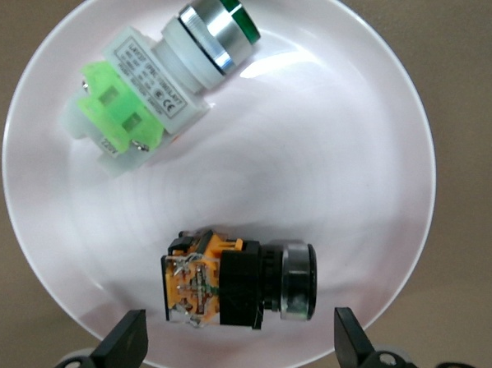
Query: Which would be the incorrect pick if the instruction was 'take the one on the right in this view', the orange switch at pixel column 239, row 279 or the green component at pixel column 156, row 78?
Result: the green component
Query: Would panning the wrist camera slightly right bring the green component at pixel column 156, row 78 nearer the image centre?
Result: no
